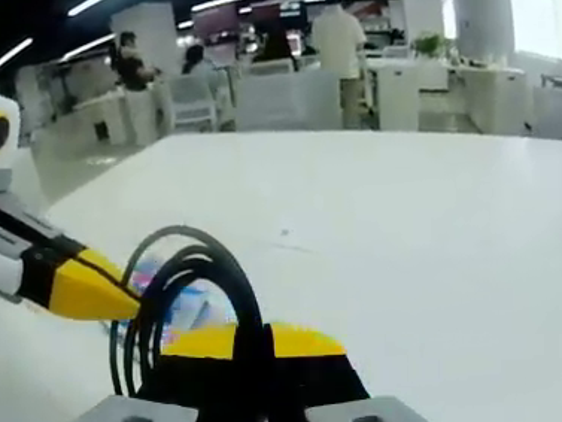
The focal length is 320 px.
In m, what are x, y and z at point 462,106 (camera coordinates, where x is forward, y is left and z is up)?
(3.967, -2.761, 1.462)

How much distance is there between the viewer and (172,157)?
975 mm

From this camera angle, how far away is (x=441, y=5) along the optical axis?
4230 mm

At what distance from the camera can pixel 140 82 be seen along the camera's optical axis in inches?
129.68

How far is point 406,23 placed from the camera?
182.00 inches

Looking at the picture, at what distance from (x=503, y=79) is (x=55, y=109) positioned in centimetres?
633.7

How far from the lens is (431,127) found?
348.9 cm

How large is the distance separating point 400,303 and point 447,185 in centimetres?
35.2

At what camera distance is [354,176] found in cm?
70.2

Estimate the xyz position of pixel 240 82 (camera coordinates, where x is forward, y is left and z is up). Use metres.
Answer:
(1.247, 0.163, 0.540)

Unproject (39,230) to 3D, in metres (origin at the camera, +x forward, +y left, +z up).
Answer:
(0.150, 0.144, -0.015)

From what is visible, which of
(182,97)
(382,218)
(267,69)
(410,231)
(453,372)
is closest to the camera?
(453,372)

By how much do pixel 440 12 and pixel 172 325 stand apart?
20.335 ft

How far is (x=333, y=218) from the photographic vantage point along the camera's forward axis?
1.858 feet

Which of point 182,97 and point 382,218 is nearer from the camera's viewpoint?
point 382,218

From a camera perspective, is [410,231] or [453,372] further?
[410,231]

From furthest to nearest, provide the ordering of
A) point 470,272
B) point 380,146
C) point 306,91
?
1. point 306,91
2. point 380,146
3. point 470,272

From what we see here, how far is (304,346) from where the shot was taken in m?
0.09

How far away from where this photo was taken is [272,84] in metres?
1.22

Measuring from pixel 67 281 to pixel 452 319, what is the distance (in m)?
0.39

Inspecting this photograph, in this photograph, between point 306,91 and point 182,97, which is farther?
point 182,97

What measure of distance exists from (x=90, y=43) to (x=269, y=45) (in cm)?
373.2

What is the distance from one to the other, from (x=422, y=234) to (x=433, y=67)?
2.92 meters
